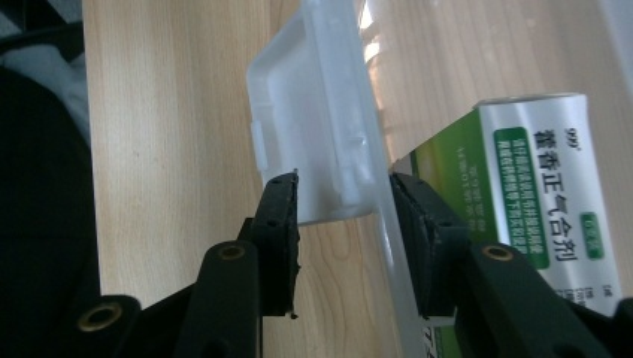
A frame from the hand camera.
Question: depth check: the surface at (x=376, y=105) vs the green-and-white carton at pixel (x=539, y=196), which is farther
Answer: the surface at (x=376, y=105)

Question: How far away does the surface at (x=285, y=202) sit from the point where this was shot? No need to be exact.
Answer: 9 cm

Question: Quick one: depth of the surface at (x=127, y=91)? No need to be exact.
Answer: 19 cm

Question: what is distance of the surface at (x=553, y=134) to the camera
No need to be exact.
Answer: 8 cm

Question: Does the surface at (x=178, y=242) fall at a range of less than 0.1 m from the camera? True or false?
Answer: false

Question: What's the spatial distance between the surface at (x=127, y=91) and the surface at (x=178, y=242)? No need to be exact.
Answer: 9 cm

